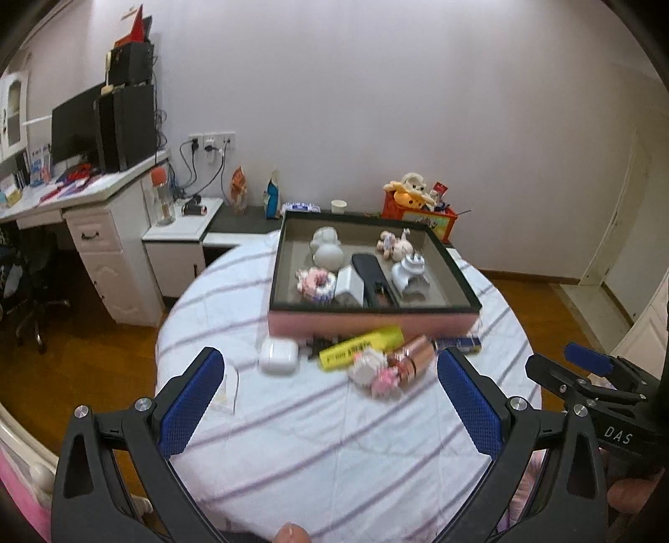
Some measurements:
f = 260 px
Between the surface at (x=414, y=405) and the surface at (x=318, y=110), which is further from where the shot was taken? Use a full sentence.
Of the surface at (x=318, y=110) and the surface at (x=414, y=405), the one farther from the camera is the surface at (x=318, y=110).
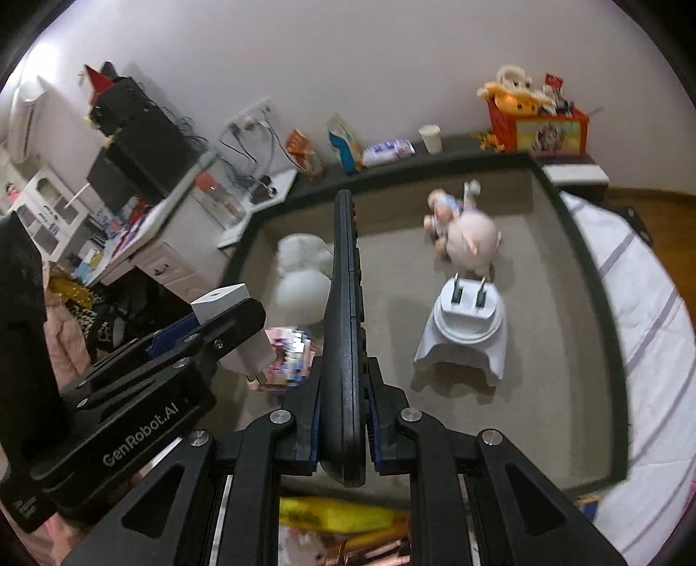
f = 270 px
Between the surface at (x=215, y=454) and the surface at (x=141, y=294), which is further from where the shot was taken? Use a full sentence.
Of the surface at (x=141, y=294) and the surface at (x=215, y=454), the one farther from the camera is the surface at (x=141, y=294).
